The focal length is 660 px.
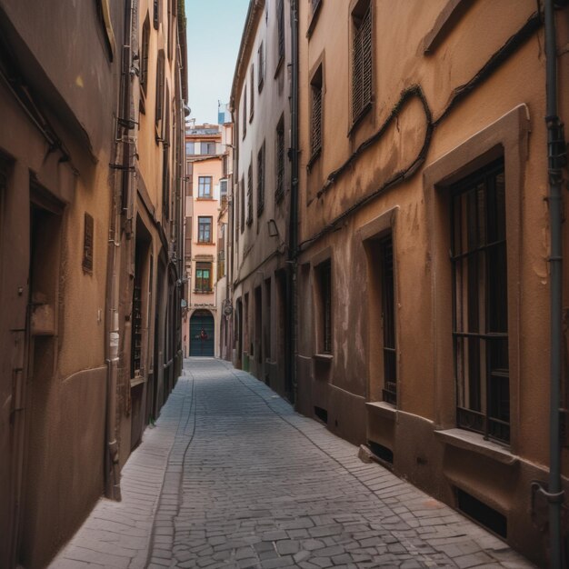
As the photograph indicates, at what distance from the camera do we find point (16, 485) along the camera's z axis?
344 cm

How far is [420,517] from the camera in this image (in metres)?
5.11

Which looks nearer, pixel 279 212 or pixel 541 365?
pixel 541 365

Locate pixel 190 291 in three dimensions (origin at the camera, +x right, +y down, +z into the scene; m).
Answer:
(-6.49, 0.47, 45.84)

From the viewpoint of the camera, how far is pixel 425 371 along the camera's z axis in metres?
5.93

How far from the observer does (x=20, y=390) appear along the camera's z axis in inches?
134

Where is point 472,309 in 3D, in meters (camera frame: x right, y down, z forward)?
(1.52, 0.20, 5.37)

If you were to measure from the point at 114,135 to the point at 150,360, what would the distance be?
4.48 metres

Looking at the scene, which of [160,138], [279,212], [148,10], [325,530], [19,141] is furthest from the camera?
[279,212]

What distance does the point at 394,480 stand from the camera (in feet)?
20.9

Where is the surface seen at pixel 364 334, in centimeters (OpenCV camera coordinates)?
(95, 59, 793)

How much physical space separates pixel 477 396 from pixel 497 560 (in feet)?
4.67

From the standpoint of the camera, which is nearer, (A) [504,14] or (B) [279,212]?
(A) [504,14]

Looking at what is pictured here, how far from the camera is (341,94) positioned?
951cm

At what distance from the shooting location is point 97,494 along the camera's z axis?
5.34 metres

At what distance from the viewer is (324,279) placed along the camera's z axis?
10.9 meters

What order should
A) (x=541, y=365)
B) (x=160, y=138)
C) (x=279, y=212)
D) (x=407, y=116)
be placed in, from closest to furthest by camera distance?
(x=541, y=365)
(x=407, y=116)
(x=160, y=138)
(x=279, y=212)

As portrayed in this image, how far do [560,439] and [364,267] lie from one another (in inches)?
176

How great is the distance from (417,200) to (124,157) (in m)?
2.77

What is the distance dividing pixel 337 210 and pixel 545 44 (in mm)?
5639

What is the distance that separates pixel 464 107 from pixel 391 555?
3351mm

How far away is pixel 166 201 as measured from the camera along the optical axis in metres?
13.1

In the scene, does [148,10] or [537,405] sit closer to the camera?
[537,405]
